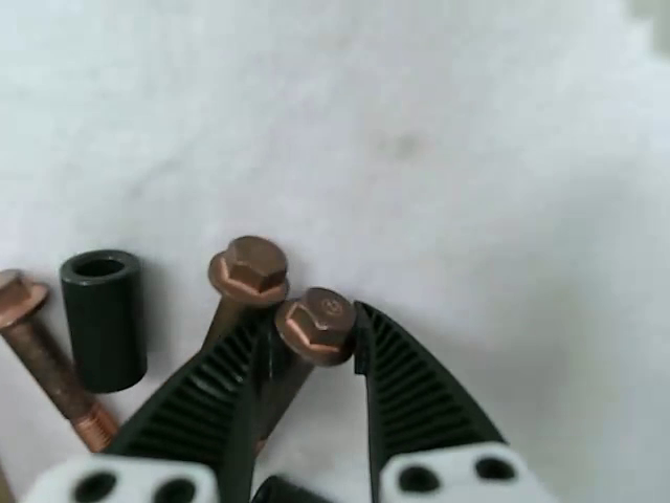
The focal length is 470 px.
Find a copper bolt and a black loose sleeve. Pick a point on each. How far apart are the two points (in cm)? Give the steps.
Copper bolt: at (314, 333), depth ≈ 11.7 cm
Black loose sleeve: at (102, 321), depth ≈ 12.8 cm
Offset across the image ≈ 5.8 cm
Depth offset = 12.8 − 11.7 = 1.1 cm
Total distance = √(offset across the image² + depth offset²) = √(5.8² + 1.1²) = 5.9 cm
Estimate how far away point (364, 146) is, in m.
0.128
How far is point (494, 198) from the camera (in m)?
0.132
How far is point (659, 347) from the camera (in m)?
0.147
